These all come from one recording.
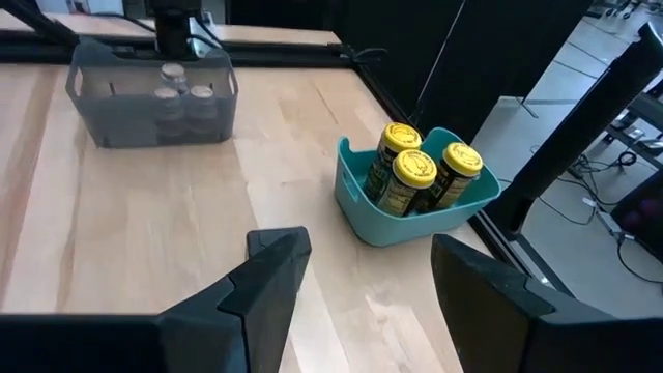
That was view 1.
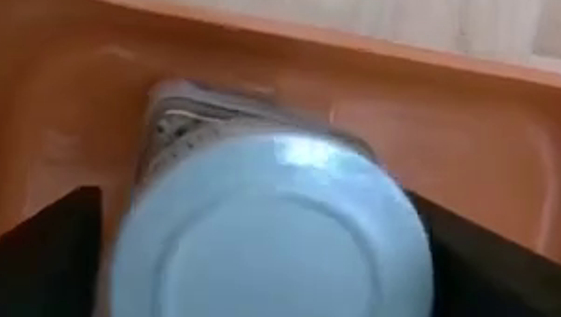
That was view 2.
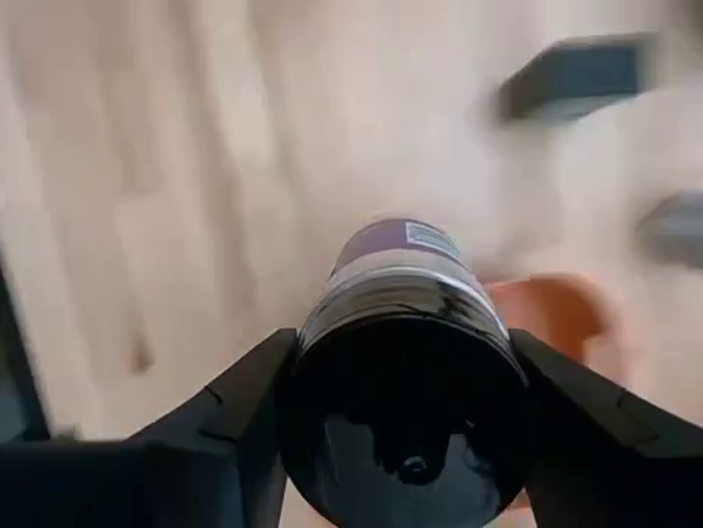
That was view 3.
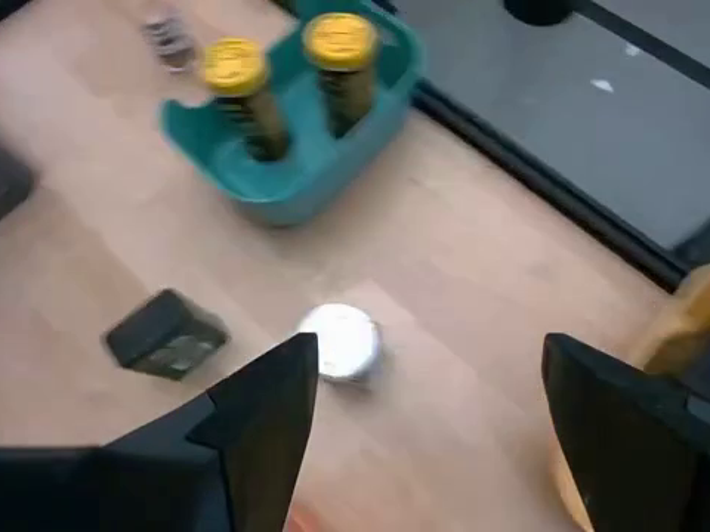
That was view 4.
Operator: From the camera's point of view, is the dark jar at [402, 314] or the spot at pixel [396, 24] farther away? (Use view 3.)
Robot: Ranking the spot at pixel [396, 24] and the dark jar at [402, 314] by depth, the farther comes out as the spot at pixel [396, 24].
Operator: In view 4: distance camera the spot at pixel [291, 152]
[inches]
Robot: Seen from the camera, the spot at pixel [291, 152] lies at a depth of 18.1 inches.
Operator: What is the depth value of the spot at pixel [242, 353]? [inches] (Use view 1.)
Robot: The depth of the spot at pixel [242, 353] is 2.3 inches.
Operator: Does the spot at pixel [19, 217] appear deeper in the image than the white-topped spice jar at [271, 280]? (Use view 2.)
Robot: Yep.
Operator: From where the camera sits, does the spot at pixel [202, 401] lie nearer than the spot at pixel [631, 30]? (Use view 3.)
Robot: Yep.
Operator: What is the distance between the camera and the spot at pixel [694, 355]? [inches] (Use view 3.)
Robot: The spot at pixel [694, 355] is at a depth of 14.0 inches.
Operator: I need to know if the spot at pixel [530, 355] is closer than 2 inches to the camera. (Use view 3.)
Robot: Nope.
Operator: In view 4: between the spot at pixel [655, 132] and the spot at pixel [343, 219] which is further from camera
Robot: When the spot at pixel [655, 132] and the spot at pixel [343, 219] are compared by camera distance, the farther is the spot at pixel [655, 132].
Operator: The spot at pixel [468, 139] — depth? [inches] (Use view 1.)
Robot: The spot at pixel [468, 139] lies at roughly 84.2 inches from the camera.
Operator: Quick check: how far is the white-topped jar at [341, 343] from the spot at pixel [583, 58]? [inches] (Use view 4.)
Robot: A string stretched from the white-topped jar at [341, 343] to the spot at pixel [583, 58] would measure 61.8 inches.
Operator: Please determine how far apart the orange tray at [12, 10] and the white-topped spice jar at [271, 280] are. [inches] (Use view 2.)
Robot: As the crow flies, the orange tray at [12, 10] to the white-topped spice jar at [271, 280] is 3.2 inches.
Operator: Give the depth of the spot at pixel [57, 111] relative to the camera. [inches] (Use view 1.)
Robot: The depth at the spot at pixel [57, 111] is 18.3 inches.
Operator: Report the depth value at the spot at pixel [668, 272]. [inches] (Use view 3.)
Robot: Looking through the camera, the spot at pixel [668, 272] is about 13.7 inches away.
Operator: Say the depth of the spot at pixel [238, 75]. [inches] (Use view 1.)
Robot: The distance from the camera to the spot at pixel [238, 75] comes out to 24.9 inches.
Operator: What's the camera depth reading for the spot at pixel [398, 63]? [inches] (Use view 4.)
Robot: The spot at pixel [398, 63] appears at a camera distance of 16.9 inches.
